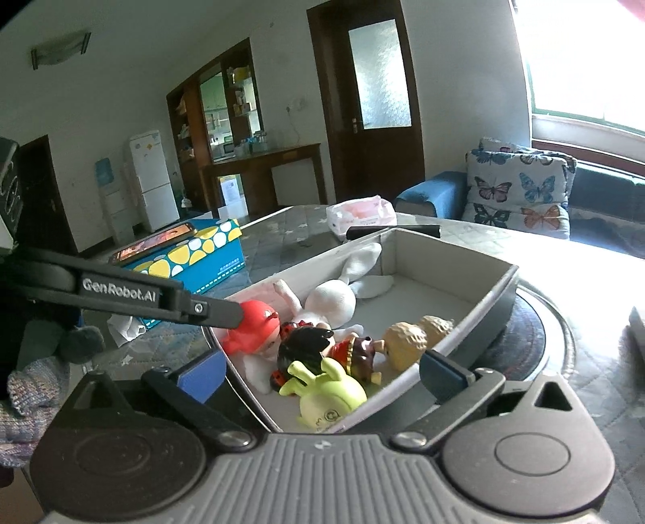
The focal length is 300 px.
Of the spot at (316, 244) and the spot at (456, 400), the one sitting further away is the spot at (316, 244).
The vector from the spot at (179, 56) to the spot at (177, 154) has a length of 1.58 metres.
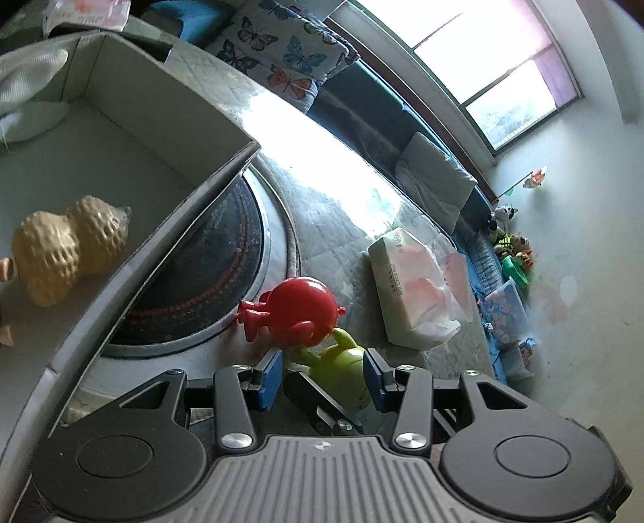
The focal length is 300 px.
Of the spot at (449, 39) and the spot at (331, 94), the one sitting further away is the spot at (449, 39).
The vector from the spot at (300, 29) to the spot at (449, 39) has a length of 1.63 metres.
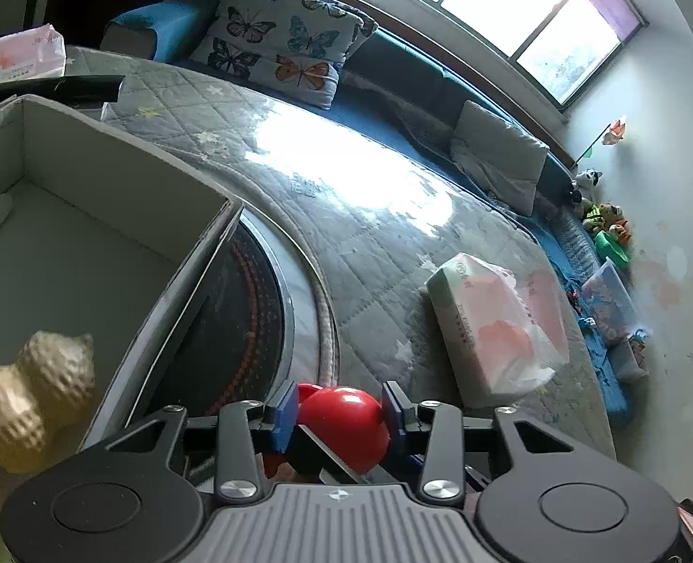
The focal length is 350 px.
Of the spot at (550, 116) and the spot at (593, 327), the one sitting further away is the spot at (550, 116).
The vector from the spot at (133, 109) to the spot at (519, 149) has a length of 1.87 metres.
